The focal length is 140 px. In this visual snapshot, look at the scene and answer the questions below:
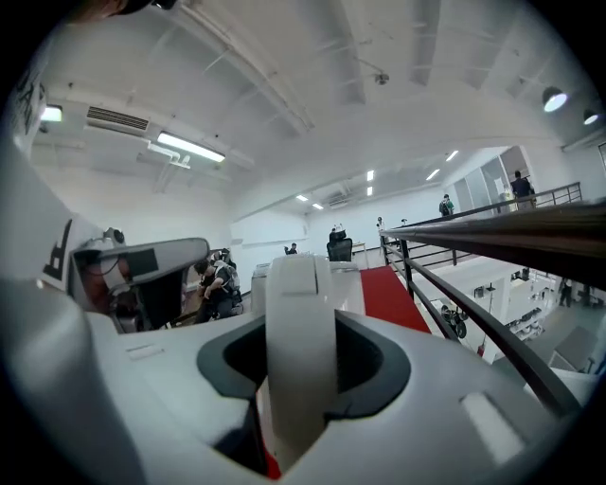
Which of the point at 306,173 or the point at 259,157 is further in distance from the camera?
the point at 259,157

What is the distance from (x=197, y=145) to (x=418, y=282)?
4055 mm

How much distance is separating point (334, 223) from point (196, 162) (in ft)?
17.446

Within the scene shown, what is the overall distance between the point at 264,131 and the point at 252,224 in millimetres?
2751

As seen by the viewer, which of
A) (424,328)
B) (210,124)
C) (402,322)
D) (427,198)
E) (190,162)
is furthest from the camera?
(427,198)

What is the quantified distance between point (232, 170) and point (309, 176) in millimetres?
2027

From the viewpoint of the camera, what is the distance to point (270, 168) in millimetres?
2975

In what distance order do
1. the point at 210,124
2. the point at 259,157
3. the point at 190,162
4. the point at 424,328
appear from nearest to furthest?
1. the point at 424,328
2. the point at 210,124
3. the point at 190,162
4. the point at 259,157

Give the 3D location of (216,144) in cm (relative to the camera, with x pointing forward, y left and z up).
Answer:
(212.3, 167.5, 180.6)

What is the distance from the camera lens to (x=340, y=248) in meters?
2.252

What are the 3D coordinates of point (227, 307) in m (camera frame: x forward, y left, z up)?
(1.662, 1.037, -0.895)

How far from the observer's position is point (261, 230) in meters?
4.717

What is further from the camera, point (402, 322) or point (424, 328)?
point (402, 322)

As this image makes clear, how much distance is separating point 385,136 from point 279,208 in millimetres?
4605

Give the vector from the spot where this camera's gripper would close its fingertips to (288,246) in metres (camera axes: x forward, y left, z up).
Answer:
(5.831, 0.711, -0.215)

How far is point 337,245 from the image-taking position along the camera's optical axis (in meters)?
2.292

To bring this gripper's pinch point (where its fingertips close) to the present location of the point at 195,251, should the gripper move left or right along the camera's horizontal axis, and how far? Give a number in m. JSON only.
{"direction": "left", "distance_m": 0.096}

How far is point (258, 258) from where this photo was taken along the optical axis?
4442 millimetres

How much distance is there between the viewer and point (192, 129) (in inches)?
63.81

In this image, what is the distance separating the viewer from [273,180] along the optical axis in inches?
116.94

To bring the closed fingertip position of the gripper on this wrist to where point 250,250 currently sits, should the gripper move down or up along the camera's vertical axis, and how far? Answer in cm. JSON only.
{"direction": "down", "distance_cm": 26.1}

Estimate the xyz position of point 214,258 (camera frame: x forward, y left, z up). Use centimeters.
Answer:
(208.1, 148.0, -28.9)

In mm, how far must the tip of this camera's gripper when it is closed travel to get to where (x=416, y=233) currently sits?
657

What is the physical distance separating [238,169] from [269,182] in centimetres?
101.3

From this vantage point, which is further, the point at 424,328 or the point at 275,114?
the point at 275,114

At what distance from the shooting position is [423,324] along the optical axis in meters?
0.299

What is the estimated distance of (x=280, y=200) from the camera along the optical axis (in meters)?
2.950
